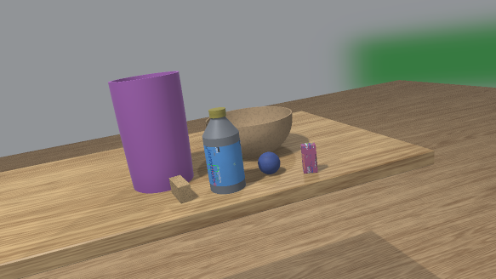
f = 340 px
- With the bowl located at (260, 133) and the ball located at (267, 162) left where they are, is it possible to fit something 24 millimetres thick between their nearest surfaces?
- Yes
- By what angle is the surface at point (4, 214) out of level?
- Roughly 0 deg
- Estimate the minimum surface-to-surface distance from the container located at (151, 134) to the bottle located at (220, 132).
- Roughly 54 millimetres
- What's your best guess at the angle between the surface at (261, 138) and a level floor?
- Roughly 75 deg
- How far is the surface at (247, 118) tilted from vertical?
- Roughly 12 deg
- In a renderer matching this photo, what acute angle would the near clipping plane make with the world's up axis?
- Roughly 16 deg
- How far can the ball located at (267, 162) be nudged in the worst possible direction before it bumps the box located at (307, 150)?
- Roughly 41 millimetres
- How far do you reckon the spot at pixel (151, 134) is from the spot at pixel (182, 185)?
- Roughly 110 millimetres
